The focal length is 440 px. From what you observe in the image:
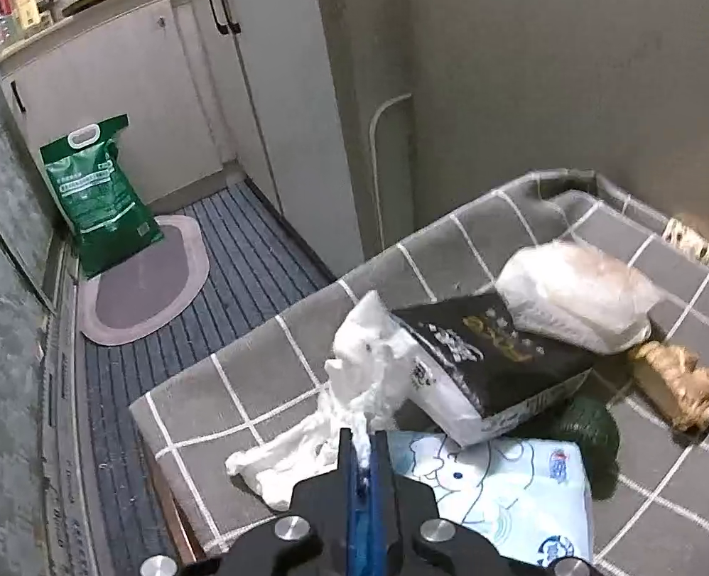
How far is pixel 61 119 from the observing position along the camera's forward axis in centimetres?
97.5

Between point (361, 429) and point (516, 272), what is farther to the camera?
point (516, 272)

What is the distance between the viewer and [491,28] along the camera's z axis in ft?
0.996

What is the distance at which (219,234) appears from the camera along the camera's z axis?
1167 mm

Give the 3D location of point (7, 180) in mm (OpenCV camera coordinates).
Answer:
(-931, -318, 876)

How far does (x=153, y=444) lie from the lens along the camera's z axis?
145 mm

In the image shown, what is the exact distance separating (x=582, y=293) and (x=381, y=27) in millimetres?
407

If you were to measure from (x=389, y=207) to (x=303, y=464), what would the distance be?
48.1 centimetres

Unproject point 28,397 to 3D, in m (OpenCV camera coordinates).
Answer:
(-0.567, 0.171, 0.582)

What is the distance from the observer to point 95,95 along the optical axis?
997 mm

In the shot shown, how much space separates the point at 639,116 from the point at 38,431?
0.862 m

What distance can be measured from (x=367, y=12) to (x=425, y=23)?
7.9 cm

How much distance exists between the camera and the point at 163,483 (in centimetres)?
14.2

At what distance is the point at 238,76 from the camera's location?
0.867 m

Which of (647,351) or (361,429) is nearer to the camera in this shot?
(361,429)

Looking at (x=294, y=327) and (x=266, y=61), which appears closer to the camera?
(x=294, y=327)

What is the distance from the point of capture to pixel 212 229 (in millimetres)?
1194

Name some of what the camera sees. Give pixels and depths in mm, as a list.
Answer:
- oval mat [146, 281]: 1060 mm
- grey checked tablecloth [685, 501]: 104 mm
- green rice bag [100, 194]: 1064 mm
- crumpled white plastic bag [358, 379]: 130 mm
- black tissue pack [486, 351]: 137 mm
- wall [614, 74]: 224 mm
